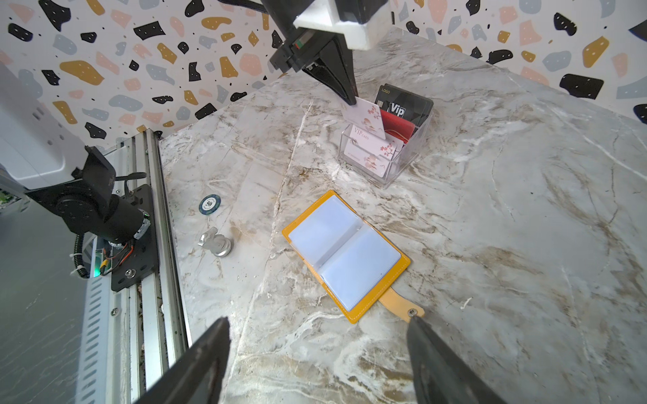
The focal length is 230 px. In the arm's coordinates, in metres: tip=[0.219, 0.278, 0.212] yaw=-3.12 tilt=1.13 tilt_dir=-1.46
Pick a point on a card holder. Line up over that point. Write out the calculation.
Card holder: at (356, 263)
Spot straight below the gripper: (349, 363)
Gap right in the image ≈ 0.019 m
Gap up in the image ≈ 0.101 m
Image right, in the arm's axes = (cos(yaw), sin(yaw)) = (cos(-3.12), sin(-3.12)) = (-1.000, -0.022)
Image up, in the arm's axes = (-sin(yaw), cos(yaw)) = (0.022, -1.000)
Move = gap right * image right + gap up * image up = 0.019 * (-1.000, -0.022) + 0.101 * (0.022, -1.000) = (-0.017, -0.101) m
New position = tip + move = (0.219, 0.278) + (-0.017, -0.101) = (0.202, 0.177) m
Length of the move = sqrt((-0.017)^2 + (-0.101)^2) = 0.102 m
Lined up to begin with (within 0.02 m)? 0.102 >= 0.02, so no
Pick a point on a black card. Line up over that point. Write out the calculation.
Black card: at (398, 101)
Spot straight below the gripper: (349, 363)
Gap right in the image ≈ 0.115 m
Gap up in the image ≈ 0.322 m
Image right, in the arm's axes = (cos(yaw), sin(yaw)) = (cos(-3.12), sin(-3.12)) = (-1.000, -0.022)
Image up, in the arm's axes = (-sin(yaw), cos(yaw)) = (0.022, -1.000)
Move = gap right * image right + gap up * image up = 0.115 * (-1.000, -0.022) + 0.322 * (0.022, -1.000) = (-0.108, -0.325) m
New position = tip + move = (0.219, 0.278) + (-0.108, -0.325) = (0.111, -0.047) m
Length of the move = sqrt((-0.108)^2 + (-0.325)^2) = 0.342 m
Lined up to begin with (within 0.02 m)? 0.342 >= 0.02, so no
